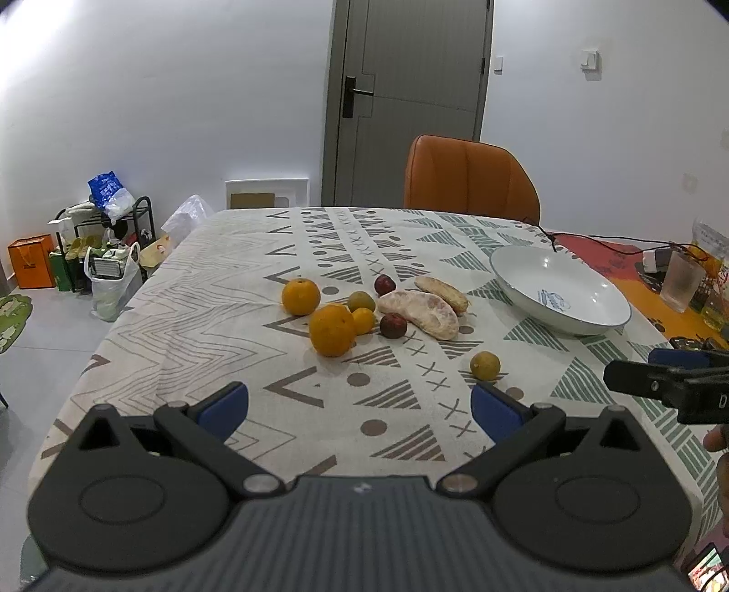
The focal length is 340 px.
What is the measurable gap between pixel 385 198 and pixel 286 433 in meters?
1.768

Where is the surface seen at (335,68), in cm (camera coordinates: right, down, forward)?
(-13.3, -119.6, 141.1)

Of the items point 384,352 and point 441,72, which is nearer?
point 384,352

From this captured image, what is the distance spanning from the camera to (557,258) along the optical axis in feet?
1.471

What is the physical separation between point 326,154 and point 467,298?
1527 mm

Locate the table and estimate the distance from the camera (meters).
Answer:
[228,292], 0.351 meters

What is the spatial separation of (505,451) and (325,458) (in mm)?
155

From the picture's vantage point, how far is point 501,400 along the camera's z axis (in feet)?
0.371

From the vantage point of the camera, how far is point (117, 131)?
4.315 feet

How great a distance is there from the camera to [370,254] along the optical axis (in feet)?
1.472

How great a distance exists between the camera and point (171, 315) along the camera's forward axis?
1.011 ft

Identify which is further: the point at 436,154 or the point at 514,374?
the point at 436,154

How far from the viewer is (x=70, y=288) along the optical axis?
1516mm

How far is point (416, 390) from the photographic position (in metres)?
0.257

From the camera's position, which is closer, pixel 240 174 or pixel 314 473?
pixel 314 473

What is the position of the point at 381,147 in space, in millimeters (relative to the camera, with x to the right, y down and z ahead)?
(105, -838, 1681)

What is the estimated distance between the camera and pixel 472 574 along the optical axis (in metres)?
0.036

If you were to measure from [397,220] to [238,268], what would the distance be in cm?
31.5
